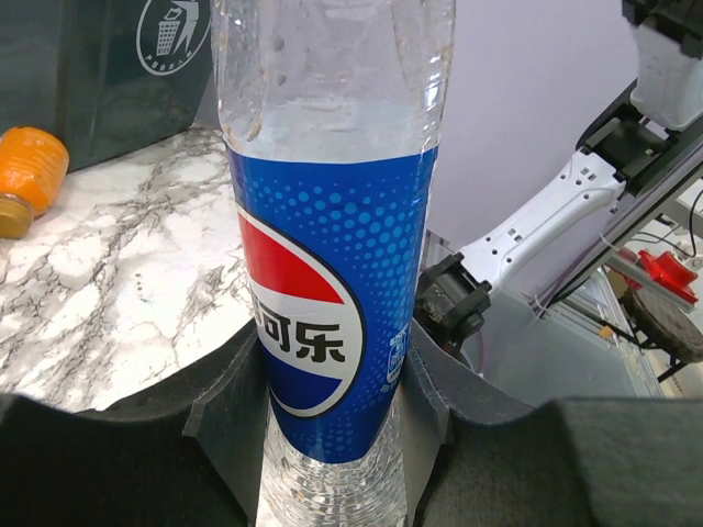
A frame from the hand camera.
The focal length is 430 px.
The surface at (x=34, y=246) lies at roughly 437 mm from the camera.
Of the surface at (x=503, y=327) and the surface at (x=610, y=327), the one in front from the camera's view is the surface at (x=503, y=327).
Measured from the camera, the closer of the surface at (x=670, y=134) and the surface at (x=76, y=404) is the surface at (x=76, y=404).
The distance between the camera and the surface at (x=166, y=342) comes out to 433 mm.
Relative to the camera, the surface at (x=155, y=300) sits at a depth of 461 mm.
